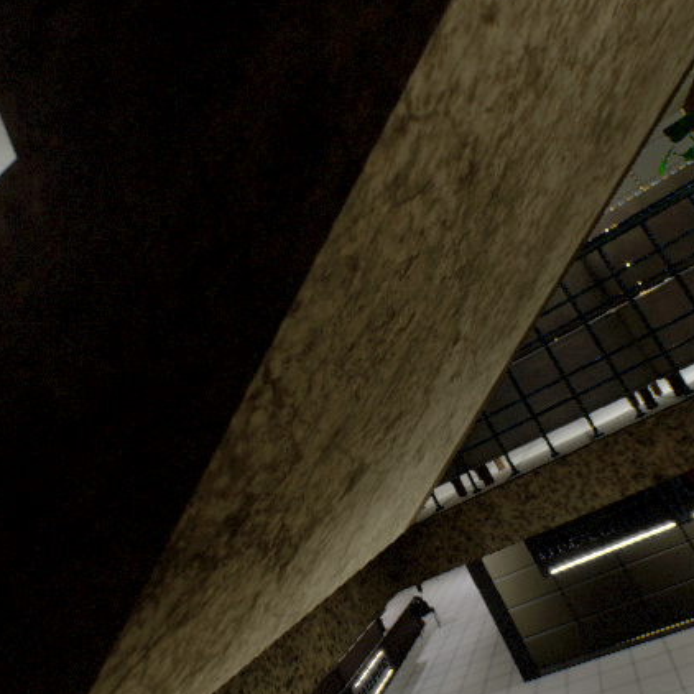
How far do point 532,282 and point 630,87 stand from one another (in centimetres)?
69

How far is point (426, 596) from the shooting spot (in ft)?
54.8

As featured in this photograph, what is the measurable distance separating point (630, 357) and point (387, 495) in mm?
1852

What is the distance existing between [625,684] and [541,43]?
8421mm

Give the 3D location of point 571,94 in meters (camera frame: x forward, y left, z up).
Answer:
(1.20, -0.50, 0.55)

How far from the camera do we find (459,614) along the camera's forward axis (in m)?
13.2

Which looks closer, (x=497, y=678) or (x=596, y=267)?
(x=596, y=267)

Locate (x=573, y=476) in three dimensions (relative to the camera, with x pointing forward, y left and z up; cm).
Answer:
(265, -117, -67)

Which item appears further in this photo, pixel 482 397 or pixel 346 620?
pixel 482 397

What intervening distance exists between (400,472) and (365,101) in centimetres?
147

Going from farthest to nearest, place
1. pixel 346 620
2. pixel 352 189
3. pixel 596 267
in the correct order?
1. pixel 596 267
2. pixel 346 620
3. pixel 352 189

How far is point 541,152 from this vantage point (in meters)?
1.24

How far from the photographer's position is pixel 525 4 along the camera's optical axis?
781 mm

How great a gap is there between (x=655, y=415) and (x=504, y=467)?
1.46 meters

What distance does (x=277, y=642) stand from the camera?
192 cm

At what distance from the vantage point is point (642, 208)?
9.80ft

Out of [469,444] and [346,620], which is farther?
[469,444]

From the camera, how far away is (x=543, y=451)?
144 inches

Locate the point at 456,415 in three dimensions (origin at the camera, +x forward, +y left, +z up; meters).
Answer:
(2.23, -0.47, -0.30)

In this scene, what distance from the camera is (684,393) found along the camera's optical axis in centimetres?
272

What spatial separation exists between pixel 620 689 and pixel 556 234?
7.43m

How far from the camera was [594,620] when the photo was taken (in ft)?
25.6

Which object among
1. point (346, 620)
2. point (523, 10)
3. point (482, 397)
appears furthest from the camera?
point (482, 397)
